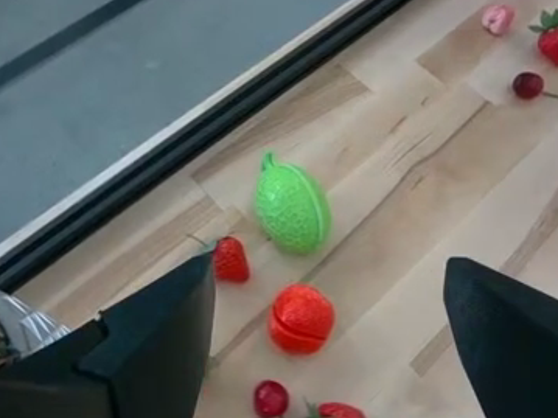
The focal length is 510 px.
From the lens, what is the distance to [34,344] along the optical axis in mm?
242

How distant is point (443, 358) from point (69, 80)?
148.6cm

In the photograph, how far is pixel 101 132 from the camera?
1.43 metres

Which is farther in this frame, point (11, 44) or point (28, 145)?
point (11, 44)

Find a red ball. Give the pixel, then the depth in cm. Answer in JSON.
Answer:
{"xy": [300, 320], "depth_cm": 31.9}

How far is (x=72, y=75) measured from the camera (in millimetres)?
1532

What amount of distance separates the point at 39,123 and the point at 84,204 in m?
1.23

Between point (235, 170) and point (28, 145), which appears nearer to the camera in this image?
point (235, 170)

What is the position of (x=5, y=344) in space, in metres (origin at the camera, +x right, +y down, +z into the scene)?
(-0.125, 0.062, 0.233)

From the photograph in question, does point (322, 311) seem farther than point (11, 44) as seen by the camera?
No

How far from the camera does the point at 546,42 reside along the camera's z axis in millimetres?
441

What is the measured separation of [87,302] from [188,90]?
1.20m

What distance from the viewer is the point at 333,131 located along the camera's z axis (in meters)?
0.43

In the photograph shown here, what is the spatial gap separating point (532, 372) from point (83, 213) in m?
0.36

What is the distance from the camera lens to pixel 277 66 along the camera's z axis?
0.44 metres

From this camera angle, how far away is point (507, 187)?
399 mm

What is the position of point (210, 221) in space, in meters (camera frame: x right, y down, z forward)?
(-0.053, 0.009, 0.393)

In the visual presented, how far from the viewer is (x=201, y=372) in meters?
0.10
